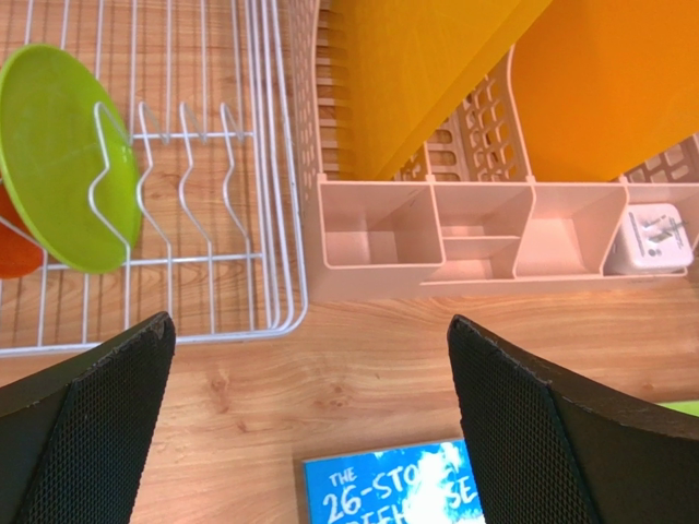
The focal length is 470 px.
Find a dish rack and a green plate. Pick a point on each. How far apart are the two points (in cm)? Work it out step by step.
Dish rack: at (185, 57), depth ≈ 44.5 cm
Green plate: at (48, 92), depth ≈ 29.5 cm
Gap across the image ≈ 9.9 cm
Depth gap = 44.5 - 29.5 = 15.0 cm
Distance = sqrt(gap across the image^2 + depth gap^2) = sqrt(9.9^2 + 15.0^2) = 18.0 cm
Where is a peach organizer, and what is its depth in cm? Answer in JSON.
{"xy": [469, 193], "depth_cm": 35.7}
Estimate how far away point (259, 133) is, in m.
0.428
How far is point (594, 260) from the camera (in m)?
0.392
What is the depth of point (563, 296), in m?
0.423
